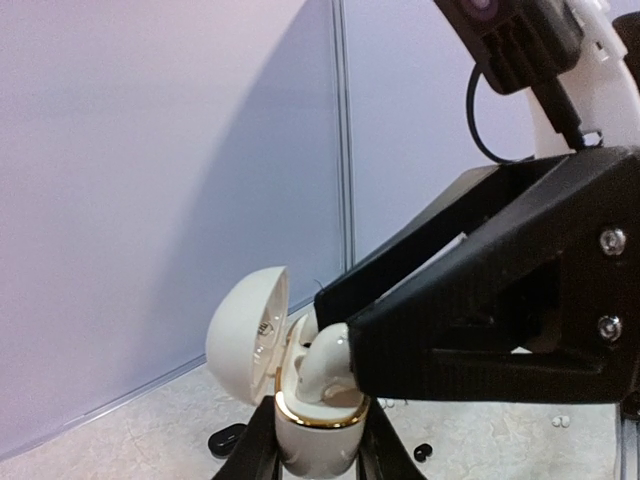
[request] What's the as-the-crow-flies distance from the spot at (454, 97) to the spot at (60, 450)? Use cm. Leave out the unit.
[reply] 102.5
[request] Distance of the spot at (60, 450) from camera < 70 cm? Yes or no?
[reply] Yes.
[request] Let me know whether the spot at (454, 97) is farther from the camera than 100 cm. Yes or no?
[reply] No.
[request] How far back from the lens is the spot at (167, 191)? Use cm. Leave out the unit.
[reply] 54.7
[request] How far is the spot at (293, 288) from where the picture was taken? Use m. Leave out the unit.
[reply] 0.846
